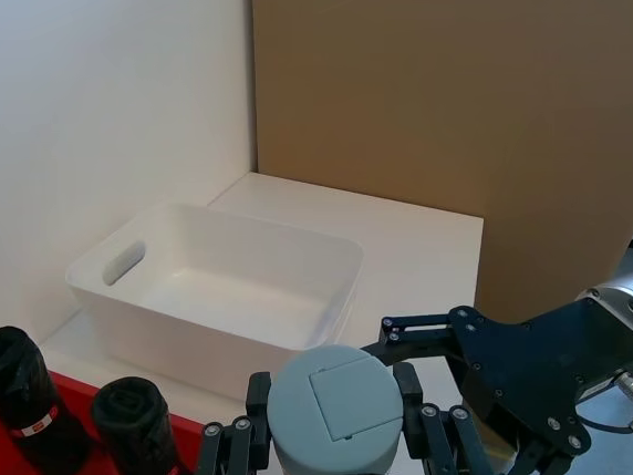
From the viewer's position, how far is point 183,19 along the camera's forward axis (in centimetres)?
64.9

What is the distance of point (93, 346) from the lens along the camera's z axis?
528mm

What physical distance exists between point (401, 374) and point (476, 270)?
55.1 centimetres

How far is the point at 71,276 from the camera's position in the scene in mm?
470

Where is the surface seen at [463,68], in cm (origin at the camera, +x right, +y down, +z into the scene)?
(23.9, -27.6, 71.0)

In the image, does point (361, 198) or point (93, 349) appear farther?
point (361, 198)

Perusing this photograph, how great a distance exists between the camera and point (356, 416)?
162 mm

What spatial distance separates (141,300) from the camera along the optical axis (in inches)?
23.01

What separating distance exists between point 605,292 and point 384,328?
129 millimetres

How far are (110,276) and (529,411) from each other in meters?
0.486

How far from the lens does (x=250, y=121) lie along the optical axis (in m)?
0.910

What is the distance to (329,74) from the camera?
0.795 m

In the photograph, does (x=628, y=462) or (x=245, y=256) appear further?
(x=628, y=462)

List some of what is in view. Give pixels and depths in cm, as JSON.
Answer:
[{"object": "smooth white box", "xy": [182, 337], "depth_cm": 42.9}]

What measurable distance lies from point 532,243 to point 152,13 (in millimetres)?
730

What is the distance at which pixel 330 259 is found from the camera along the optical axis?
1.843 ft

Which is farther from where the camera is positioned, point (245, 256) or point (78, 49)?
point (245, 256)

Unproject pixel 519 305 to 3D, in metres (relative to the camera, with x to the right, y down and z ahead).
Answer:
(0.411, 0.137, 0.878)
